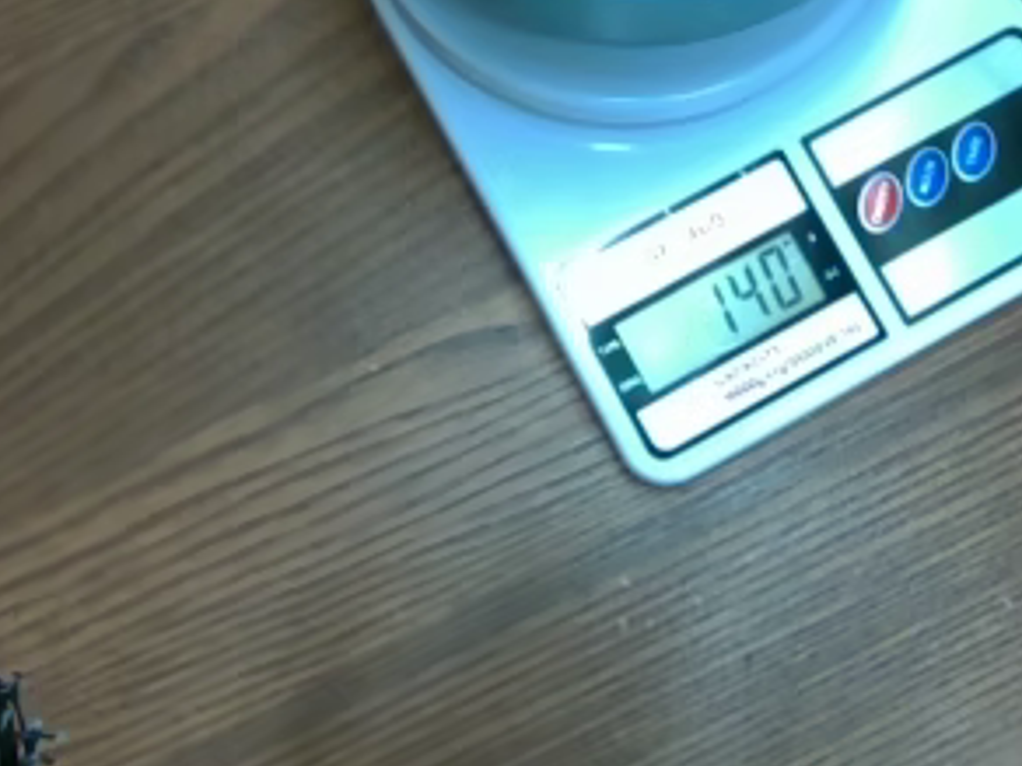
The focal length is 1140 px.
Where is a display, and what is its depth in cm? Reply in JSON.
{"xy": [750, 295], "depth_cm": 29.2}
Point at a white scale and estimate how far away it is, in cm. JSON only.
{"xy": [789, 190], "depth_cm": 29.5}
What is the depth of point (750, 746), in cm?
28.6
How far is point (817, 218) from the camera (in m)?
0.29
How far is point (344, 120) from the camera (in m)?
0.33
